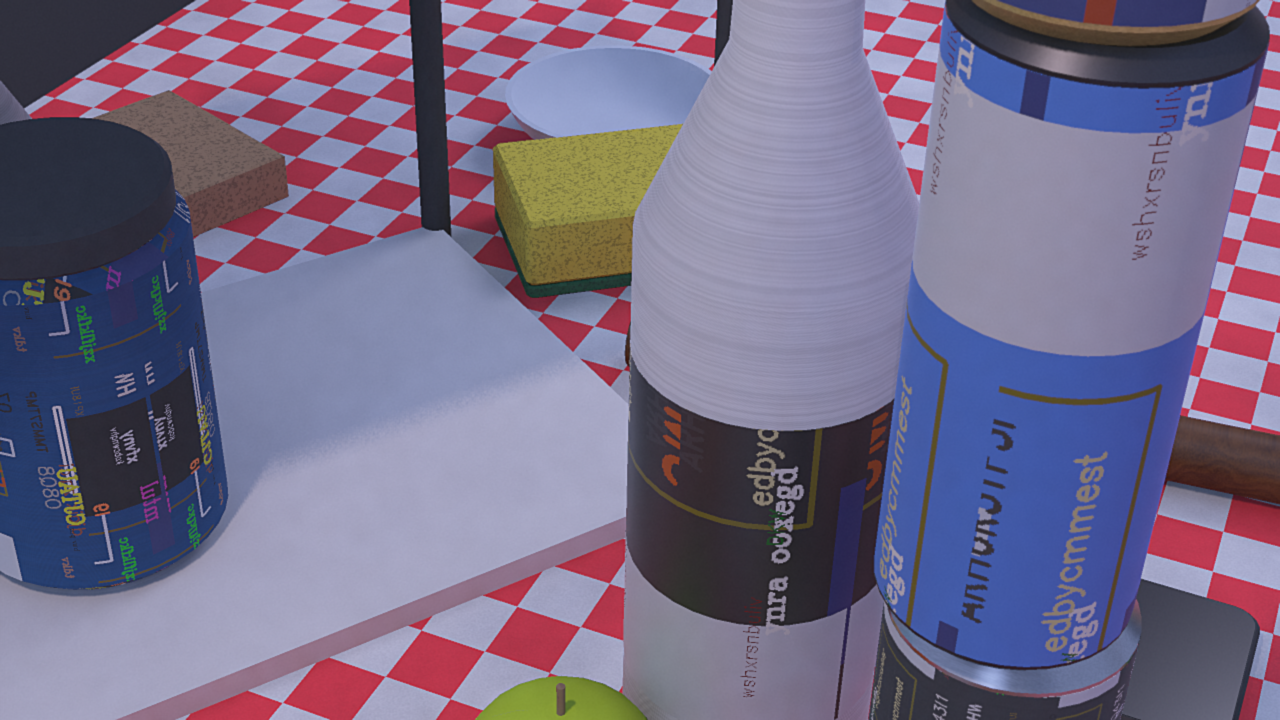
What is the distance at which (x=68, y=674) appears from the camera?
1.876 ft

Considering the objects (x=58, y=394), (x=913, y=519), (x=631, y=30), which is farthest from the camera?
(x=631, y=30)

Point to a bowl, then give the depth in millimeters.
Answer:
(603, 91), 915 millimeters

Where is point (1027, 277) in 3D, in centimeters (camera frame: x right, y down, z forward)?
(6.5, -1.4, 30.4)

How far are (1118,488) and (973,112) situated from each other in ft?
0.258

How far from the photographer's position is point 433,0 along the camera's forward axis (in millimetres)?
738

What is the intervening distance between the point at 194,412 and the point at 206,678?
8.6cm

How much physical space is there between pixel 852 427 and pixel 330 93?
53.8cm

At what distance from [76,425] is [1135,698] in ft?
1.127

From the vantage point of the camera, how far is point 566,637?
605mm

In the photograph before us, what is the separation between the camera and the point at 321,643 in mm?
589

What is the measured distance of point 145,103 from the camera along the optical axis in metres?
0.865

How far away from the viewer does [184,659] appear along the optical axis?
0.578m

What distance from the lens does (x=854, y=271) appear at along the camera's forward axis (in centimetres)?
43.3

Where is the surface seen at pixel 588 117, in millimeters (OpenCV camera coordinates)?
(-26, -121, 903)

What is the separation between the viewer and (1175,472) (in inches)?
26.26

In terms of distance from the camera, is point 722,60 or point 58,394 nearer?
point 722,60
